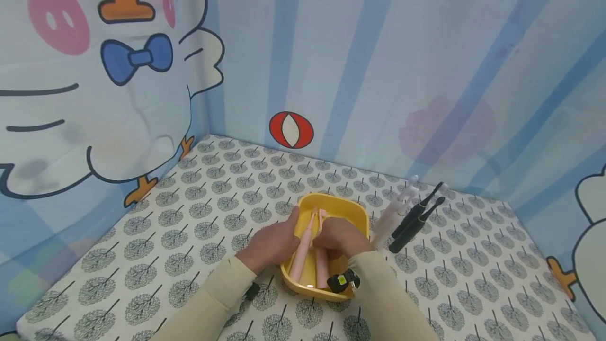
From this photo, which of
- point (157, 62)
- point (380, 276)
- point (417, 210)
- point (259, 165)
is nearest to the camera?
point (380, 276)

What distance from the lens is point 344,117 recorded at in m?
0.689

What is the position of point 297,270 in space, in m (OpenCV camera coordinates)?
(-0.012, 0.214, 0.475)

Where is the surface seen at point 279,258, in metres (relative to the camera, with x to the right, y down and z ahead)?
(-0.042, 0.164, 0.414)

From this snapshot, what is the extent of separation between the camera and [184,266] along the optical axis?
464 millimetres

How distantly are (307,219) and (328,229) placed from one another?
0.141 m

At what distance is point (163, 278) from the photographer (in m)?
0.442

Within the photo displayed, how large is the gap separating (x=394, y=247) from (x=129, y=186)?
1.977ft

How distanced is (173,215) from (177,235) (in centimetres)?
6.0

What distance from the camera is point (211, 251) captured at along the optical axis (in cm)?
49.5

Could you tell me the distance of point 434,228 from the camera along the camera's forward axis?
2.126 feet

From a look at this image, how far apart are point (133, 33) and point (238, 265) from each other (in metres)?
0.450

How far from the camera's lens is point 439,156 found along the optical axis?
2.358ft

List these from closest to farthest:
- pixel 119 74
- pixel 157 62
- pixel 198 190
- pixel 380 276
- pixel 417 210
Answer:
pixel 380 276, pixel 119 74, pixel 157 62, pixel 417 210, pixel 198 190

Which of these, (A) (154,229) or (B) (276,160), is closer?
(A) (154,229)

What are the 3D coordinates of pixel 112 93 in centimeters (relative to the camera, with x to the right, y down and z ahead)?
(-31.6, -14.0, 40.5)

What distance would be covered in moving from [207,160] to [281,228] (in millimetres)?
372

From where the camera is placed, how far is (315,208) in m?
0.601

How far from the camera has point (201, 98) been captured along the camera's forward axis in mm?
711

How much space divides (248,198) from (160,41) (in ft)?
1.317

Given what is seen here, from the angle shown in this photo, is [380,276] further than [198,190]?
No

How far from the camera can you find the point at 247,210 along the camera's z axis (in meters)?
0.590

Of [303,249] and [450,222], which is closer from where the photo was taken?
[303,249]
